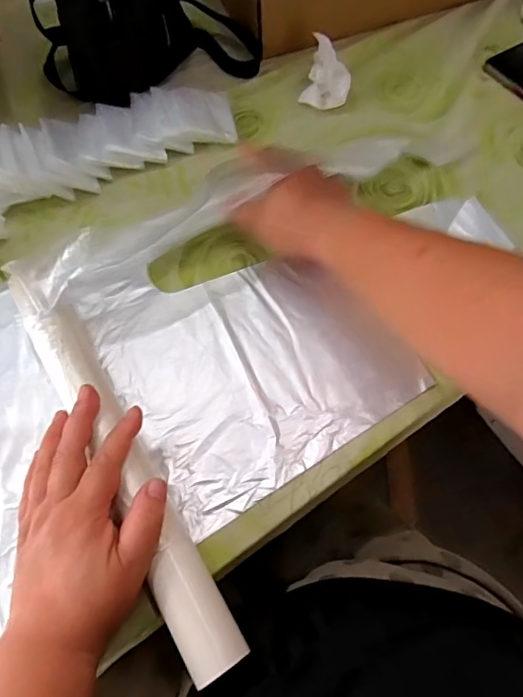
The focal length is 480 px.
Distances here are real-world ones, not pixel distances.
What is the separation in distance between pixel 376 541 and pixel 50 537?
0.980 ft

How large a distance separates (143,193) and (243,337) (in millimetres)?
211

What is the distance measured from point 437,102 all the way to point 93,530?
57.0 centimetres

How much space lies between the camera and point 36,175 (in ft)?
1.581

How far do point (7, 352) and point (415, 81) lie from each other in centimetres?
55.0

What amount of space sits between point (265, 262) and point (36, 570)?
32.0cm

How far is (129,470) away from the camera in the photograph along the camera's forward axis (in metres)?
0.360

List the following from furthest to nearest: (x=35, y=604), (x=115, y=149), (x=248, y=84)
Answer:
1. (x=248, y=84)
2. (x=115, y=149)
3. (x=35, y=604)

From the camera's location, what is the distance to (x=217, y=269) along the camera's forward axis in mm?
480

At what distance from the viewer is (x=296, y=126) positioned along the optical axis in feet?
1.844

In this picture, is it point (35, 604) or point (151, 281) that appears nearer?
point (35, 604)

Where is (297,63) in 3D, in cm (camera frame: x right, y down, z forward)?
(4.5, -35.1, 59.4)

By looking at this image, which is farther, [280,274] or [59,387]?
[280,274]

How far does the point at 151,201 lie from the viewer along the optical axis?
1.712 ft

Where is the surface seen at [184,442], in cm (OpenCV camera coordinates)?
(-6.5, 7.9, 40.6)

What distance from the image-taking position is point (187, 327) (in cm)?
45.2

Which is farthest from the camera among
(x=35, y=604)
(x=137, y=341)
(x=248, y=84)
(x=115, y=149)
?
(x=248, y=84)

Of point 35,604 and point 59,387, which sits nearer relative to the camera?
point 35,604

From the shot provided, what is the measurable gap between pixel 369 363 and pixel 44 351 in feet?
0.913

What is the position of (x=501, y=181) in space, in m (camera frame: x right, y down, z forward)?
(0.260, -0.181, 0.522)

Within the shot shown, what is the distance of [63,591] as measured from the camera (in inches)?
11.73

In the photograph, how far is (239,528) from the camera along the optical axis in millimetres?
374

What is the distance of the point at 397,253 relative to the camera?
0.334 m
